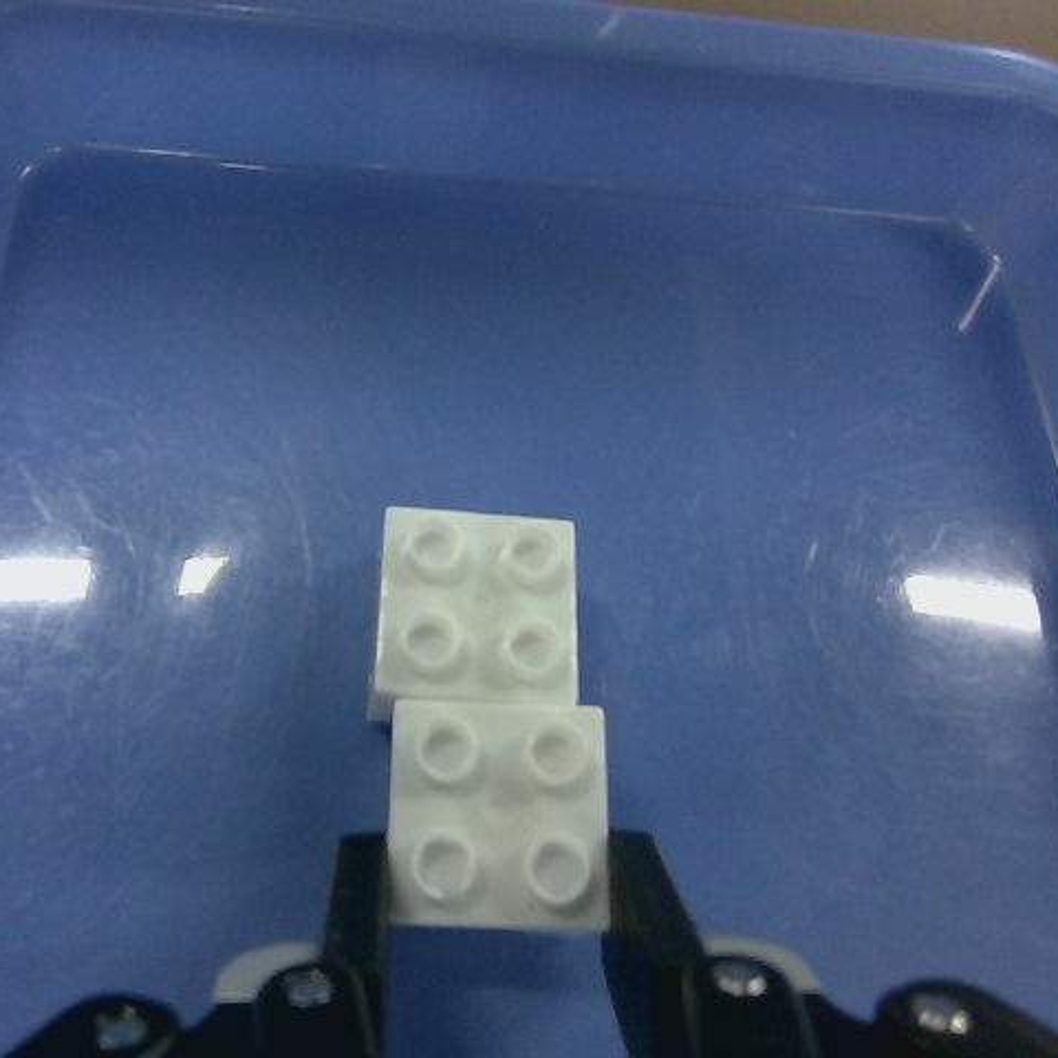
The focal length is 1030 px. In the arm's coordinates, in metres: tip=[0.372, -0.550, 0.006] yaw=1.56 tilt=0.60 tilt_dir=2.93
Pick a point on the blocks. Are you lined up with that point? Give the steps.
Blocks: at (486, 717)
Spot straight below the gripper: (494, 898)
Gap right in the picture ≈ -0.002 m
Gap up in the picture ≈ 0.025 m
Picture right, in the arm's axes = (cos(yaw), sin(yaw)) = (cos(1.56), sin(1.56)) = (0.011, 1.000)
Picture up, in the arm's axes = (-sin(yaw), cos(yaw)) = (-1.000, 0.011)
Move = gap right × picture right + gap up × picture up = -0.002 × (0.011, 1.000) + 0.025 × (-1.000, 0.011) = (-0.025, -0.002) m
Target = tip + move = (0.372, -0.550) + (-0.025, -0.002) = (0.347, -0.552) m
Length of the move = √((-0.025)² + (-0.002)²) = 0.025 m
Lined up (within 0.02 m)? 0.025 ≥ 0.02, so no
